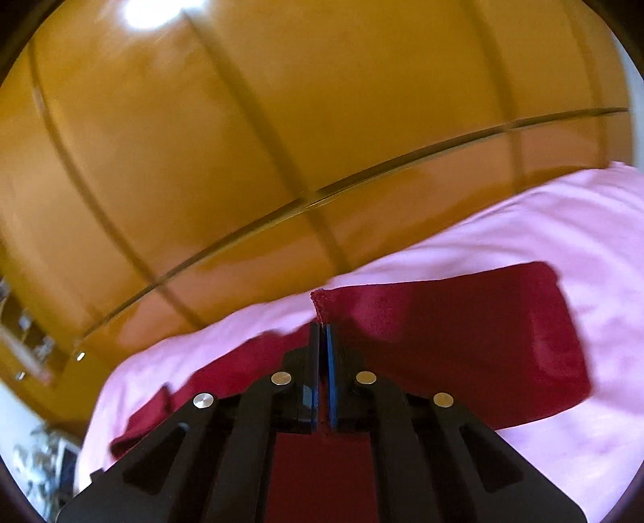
the sleeve at (463,342) camera depth - 0.219 metres.
depth at the sheet at (523,241) - 0.270 metres.
depth reading for the spot at (204,194) - 0.364 metres.
the spot at (333,177) depth - 0.357 metres.
the spot at (518,259) camera depth - 0.255 metres.
sensor-to-spot at (291,148) distance - 0.329 metres.
